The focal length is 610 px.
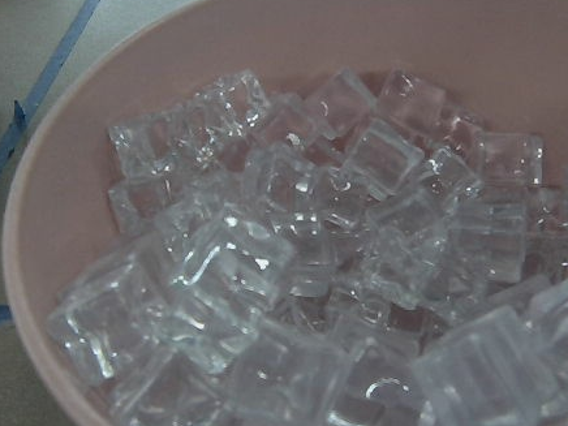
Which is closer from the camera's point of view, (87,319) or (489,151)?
(87,319)

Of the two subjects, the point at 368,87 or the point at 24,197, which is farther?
the point at 368,87

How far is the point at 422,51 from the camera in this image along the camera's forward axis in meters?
0.231

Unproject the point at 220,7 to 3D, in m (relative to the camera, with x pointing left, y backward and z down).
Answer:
(0.022, -0.216, -0.073)

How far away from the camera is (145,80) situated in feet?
0.676

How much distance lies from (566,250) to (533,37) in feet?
0.256

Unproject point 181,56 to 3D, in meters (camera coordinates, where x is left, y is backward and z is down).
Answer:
(0.035, -0.214, -0.054)

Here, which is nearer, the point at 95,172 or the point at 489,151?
the point at 95,172

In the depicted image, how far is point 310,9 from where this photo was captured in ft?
0.741

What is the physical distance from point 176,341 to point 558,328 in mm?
90

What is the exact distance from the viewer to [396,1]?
0.737 ft

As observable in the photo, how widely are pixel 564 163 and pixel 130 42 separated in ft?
0.517

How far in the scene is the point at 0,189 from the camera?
0.999ft

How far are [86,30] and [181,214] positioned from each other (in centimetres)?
26.5

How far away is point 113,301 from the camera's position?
14.1 cm

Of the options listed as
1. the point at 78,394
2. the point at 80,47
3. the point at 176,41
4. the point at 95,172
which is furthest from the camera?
the point at 80,47

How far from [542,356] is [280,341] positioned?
0.062 m

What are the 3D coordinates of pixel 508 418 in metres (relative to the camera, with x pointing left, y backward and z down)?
(-0.049, -0.130, 0.045)

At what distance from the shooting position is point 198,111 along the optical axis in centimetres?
21.8

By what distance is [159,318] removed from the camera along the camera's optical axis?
148mm

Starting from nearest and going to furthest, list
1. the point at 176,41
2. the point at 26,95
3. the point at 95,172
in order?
1. the point at 95,172
2. the point at 176,41
3. the point at 26,95

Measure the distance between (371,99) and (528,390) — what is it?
13.0 centimetres

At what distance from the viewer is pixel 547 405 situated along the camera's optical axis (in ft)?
0.439
